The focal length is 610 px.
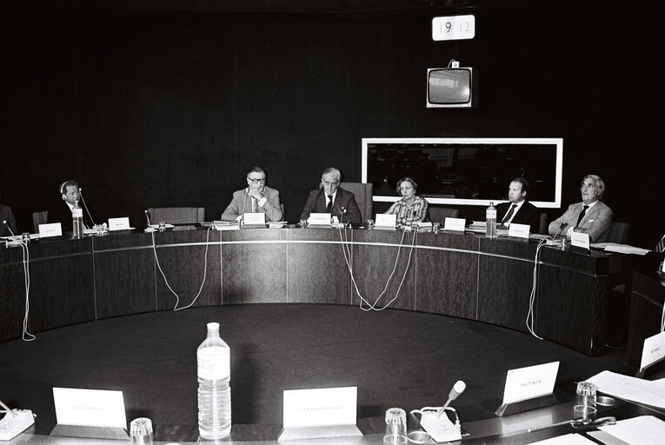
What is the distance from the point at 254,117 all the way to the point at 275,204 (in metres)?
1.65

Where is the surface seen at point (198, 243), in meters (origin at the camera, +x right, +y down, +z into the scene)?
(-1.25, 0.20, 5.70)

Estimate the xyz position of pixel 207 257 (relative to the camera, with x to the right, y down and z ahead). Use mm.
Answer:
(-1180, 332, 5742)

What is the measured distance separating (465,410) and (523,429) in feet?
1.30

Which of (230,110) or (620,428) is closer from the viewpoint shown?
(620,428)

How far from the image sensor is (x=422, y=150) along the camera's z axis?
289 inches

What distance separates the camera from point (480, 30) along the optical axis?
7027 mm

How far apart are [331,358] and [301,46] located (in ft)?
14.4

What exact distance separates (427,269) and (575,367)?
166 cm

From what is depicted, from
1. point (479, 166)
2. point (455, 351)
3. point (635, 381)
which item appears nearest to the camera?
point (635, 381)

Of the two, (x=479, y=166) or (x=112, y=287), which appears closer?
(x=112, y=287)

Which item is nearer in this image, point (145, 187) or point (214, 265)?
point (214, 265)

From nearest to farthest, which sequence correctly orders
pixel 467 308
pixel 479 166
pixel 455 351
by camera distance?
pixel 455 351 → pixel 467 308 → pixel 479 166

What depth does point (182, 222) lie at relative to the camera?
20.7 feet

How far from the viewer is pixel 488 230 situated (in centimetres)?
527

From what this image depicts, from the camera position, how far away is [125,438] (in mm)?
1665

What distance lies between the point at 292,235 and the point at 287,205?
1881 millimetres

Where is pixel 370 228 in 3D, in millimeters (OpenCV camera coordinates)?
(363, 54, 5777)

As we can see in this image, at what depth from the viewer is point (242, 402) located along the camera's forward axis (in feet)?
11.7

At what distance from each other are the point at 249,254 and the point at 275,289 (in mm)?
432

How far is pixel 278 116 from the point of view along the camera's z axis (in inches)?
295

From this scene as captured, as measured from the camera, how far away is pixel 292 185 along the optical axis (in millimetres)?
7598

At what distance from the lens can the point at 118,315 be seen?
215 inches
